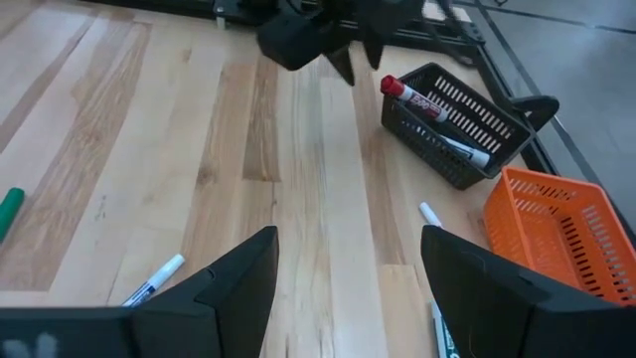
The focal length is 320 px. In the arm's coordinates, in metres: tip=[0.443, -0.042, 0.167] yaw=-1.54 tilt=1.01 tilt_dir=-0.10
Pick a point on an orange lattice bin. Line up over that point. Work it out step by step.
Orange lattice bin: pixel (555, 232)
Spot straight below the gripper: (284, 339)
Offset right in the image ~ 0.293 m
Offset up in the image ~ 0.117 m
Image right, in the arm's axes = (cos(yaw), sin(yaw)) = (cos(-1.54), sin(-1.54)) = (0.031, -1.000)
Image up, in the arm's axes = (-sin(yaw), cos(yaw)) = (1.000, 0.031)
Move = offset right * image right + offset up * image up = 0.293 * (0.031, -1.000) + 0.117 * (1.000, 0.031) = (0.126, -0.289) m
Target = tip + move = (0.443, -0.042) + (0.126, -0.289) = (0.569, -0.331) m
Length of the move = sqrt(0.126**2 + (-0.289)**2) = 0.315 m
Lined up already (within 0.02 m)? 0.315 >= 0.02, so no
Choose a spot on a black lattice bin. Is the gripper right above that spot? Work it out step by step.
Black lattice bin: pixel (480, 125)
Spot straight below the gripper: (284, 339)
Offset right in the image ~ 0.229 m
Offset up in the image ~ 0.251 m
Image right, in the arm's axes = (cos(yaw), sin(yaw)) = (cos(-1.54), sin(-1.54)) = (0.031, -1.000)
Image up, in the arm's axes = (-sin(yaw), cos(yaw)) = (1.000, 0.031)
Move = offset right * image right + offset up * image up = 0.229 * (0.031, -1.000) + 0.251 * (1.000, 0.031) = (0.258, -0.221) m
Target = tip + move = (0.443, -0.042) + (0.258, -0.221) = (0.701, -0.263) m
Length of the move = sqrt(0.258**2 + (-0.221)**2) = 0.340 m
Lined up (within 0.02 m)? 0.340 >= 0.02, so no
